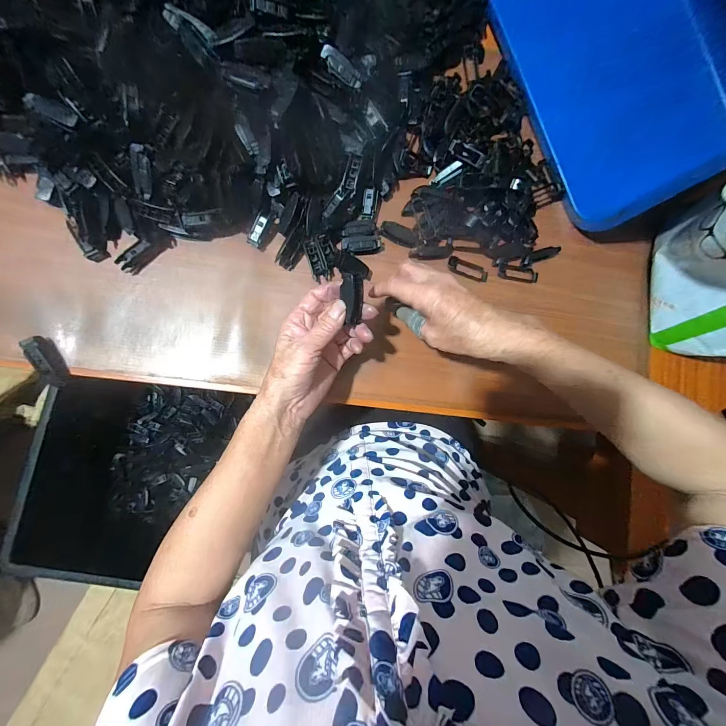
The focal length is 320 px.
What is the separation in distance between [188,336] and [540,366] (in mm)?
372

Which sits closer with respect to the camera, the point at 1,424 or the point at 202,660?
the point at 202,660

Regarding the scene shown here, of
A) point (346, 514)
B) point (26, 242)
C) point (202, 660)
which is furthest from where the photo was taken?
point (26, 242)

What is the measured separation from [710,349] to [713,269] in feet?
0.37

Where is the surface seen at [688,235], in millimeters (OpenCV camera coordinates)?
(386, -151, 382)

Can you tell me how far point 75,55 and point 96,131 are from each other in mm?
67

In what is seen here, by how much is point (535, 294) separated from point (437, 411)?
20.9 cm

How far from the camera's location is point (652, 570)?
0.24 m

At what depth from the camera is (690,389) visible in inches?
18.81

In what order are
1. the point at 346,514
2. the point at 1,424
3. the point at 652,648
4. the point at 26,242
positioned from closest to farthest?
the point at 652,648 → the point at 346,514 → the point at 26,242 → the point at 1,424

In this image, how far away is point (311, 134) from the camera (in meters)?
0.36

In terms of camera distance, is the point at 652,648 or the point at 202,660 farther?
the point at 202,660

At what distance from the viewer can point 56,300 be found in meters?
0.36

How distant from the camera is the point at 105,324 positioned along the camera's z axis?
1.202ft

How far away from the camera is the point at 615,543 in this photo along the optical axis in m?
0.47

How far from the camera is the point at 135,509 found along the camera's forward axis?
843 mm

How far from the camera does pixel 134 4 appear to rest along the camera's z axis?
306 millimetres

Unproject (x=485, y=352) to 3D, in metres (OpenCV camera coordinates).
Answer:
(0.110, -0.010, 0.288)

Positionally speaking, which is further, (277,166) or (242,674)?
(277,166)

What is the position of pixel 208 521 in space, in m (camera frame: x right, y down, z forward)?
(-0.141, 0.144, 0.293)

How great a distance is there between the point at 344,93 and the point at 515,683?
0.52 meters

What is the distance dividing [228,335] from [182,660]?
11.55 inches

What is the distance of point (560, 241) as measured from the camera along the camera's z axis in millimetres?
439
